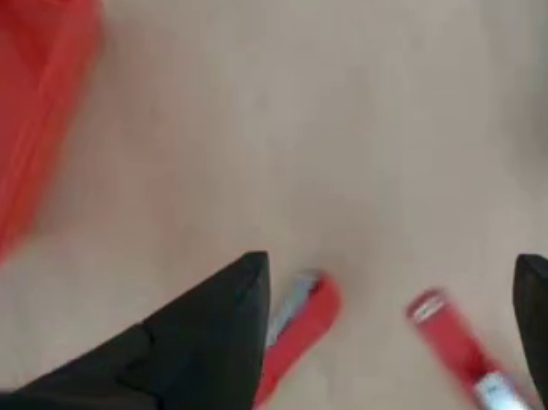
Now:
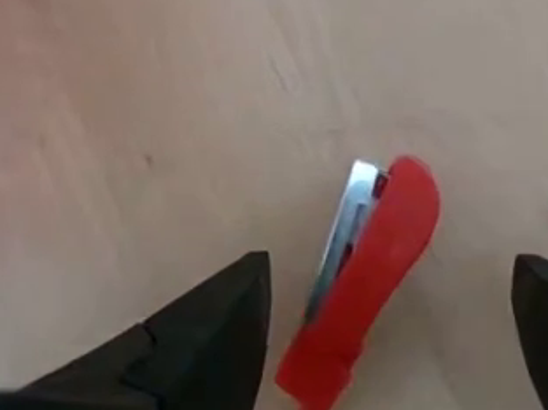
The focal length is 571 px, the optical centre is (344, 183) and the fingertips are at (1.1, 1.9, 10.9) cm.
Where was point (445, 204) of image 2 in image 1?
[347, 304]
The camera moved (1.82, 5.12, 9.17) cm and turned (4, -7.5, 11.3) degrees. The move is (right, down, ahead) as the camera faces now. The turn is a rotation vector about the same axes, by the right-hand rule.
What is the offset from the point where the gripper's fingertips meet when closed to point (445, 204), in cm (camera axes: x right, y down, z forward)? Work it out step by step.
Same point in image 1: (347, 304)
Lens distortion: small
Corrected for the turn = (347, 304) rotated by (-4, 7.5, -11.3) degrees = (451, 337)
Shift in y = 337 - 204 = 133 px
Pixels from centre = 337 - 183 = 154 px
Depth = (focal length · move down - pixels from centre · move ahead) / shift = (571 · 5.12 - 154 · 9.17) / 133 = (2923.52 - 1412.18) / 133 = 1511.34 / 133 = 11.4 cm
Right of the camera = (x - centre x) · depth / focal length = (445 - 344) · 11.4 / 571 = 2.0 cm
Down from the camera = (y - centre y) · depth / focal length = (204 - 183) · 11.4 / 571 = 0.4 cm
Offset = (right, down, depth) - fingertips = (2.0, 0.4, 11.4) - (1.1, 1.9, 10.9) = (0.9, -1.5, 0.5) cm
Would the fingertips close on that exact spot? maybe
